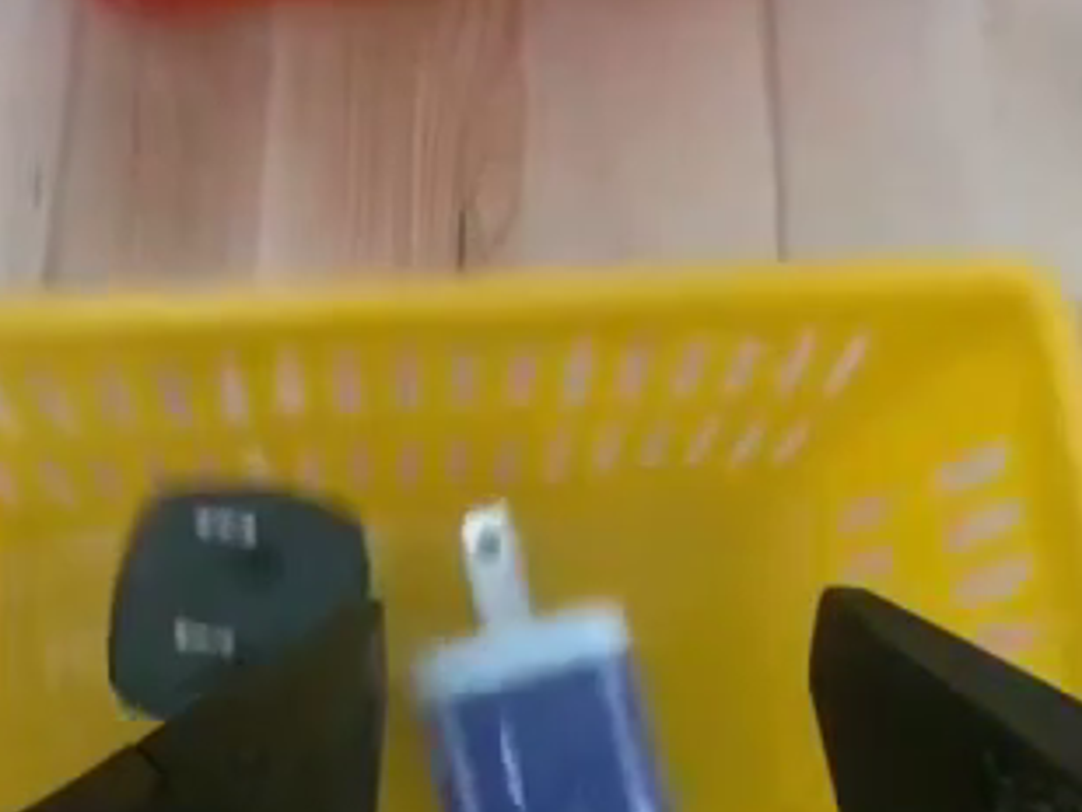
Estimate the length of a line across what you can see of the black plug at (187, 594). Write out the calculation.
Physical size ≈ 3.0 cm
Endpoints: (108, 639), (334, 512)
Apparent size = √((334 - 108)² + (639 - 512)²) = 259 px
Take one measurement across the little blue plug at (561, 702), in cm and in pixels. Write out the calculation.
Physical size ≈ 2.4 cm
Endpoints: (437, 734), (631, 685)
Apparent size = √((631 - 437)² + (734 - 685)²) = 200 px
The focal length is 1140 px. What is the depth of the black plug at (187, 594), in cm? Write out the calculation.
Distance from the camera = focal length · physical size / apparent size = 1140 · 3.0 / 259 = 13.2 cm
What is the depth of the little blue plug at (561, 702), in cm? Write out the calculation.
Distance from the camera = focal length · physical size / apparent size = 1140 · 2.4 / 200 = 13.7 cm
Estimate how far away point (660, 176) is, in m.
0.196
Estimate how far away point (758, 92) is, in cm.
20.2
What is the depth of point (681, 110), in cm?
20.0
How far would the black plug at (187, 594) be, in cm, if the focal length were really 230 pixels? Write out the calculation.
Distance from the camera = focal length · physical size / apparent size = 230 · 3.0 / 259 = 2.7 cm
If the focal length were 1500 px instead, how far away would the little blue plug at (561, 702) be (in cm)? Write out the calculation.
Distance from the camera = focal length · physical size / apparent size = 1500 · 2.4 / 200 = 18.0 cm
